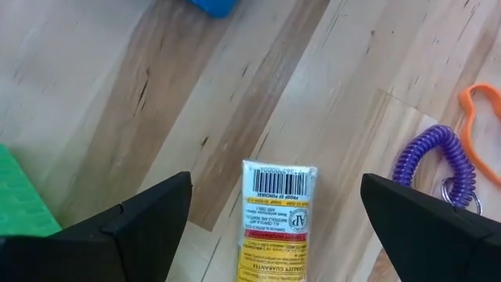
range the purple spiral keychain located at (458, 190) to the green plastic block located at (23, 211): 9 inches.
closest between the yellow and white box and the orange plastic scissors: The yellow and white box.
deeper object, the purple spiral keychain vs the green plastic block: The purple spiral keychain.
